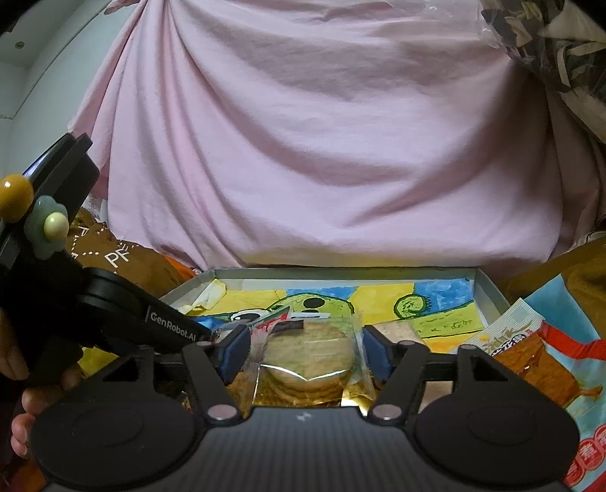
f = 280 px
Input: Camera distance of the tray at <489, 291> in centimeters? Roughly is fine. Answer in a sentence.
Output: It's about 23 cm away.
Input: Looking at this photo, what's the depth of the surface at <100, 137> in centimeters? Roughly is fine. Tell me briefly.
Output: Maybe 45 cm.
Input: Which is closer to where the photo was taken from, the surface at <320, 185> or the surface at <114, 83>? Answer in a sentence.
Output: That would be the surface at <320, 185>.
Input: What distance is the orange snack bag at <530, 360> from the camera at in centimeters? Roughly is fine. Answer in a sentence.
Output: It's 10 cm away.
